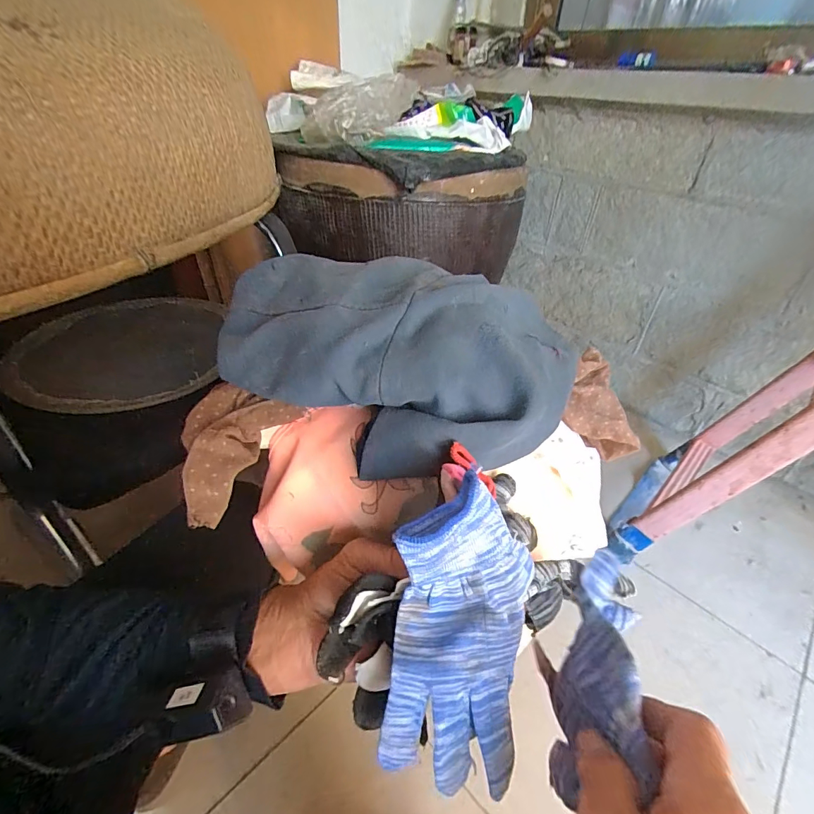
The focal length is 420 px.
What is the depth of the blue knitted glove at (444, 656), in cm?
24.3
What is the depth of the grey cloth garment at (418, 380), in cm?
38.8
